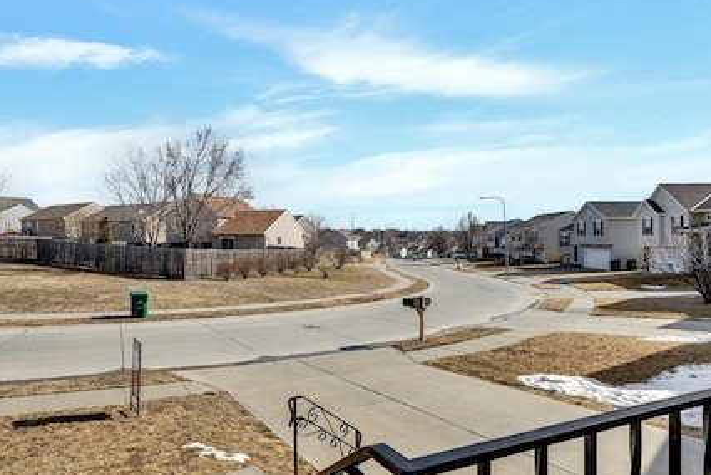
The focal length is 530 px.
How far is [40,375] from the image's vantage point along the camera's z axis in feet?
30.8

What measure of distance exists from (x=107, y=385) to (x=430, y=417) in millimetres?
5306

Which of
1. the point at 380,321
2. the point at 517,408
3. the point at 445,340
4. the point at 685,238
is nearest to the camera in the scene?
the point at 517,408

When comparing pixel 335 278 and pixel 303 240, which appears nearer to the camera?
pixel 335 278

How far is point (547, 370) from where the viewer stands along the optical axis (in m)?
9.88

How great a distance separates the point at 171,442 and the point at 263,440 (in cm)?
105

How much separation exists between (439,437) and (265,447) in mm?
2010

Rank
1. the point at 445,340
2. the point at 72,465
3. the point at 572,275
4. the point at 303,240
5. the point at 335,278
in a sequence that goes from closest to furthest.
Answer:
the point at 72,465 → the point at 445,340 → the point at 335,278 → the point at 572,275 → the point at 303,240

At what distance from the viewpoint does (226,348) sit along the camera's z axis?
1214 cm

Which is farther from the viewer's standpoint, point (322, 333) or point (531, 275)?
point (531, 275)

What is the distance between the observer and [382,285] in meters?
31.0

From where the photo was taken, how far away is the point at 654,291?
28.0 metres

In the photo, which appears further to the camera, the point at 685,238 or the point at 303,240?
the point at 303,240

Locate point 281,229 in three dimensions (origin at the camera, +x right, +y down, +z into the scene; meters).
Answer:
(-7.45, -0.78, 52.67)

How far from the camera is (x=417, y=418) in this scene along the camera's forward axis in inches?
275

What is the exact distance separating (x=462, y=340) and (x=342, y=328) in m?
3.82

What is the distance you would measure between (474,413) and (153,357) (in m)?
7.12

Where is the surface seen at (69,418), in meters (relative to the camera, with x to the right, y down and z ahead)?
(-3.77, 2.39, 6.79)

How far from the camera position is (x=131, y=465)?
5.36 meters

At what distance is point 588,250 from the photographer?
47445 mm

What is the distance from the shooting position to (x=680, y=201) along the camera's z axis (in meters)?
39.3

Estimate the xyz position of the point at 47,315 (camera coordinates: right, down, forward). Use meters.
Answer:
(-9.97, 2.51, 16.56)

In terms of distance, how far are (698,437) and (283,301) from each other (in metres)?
16.9
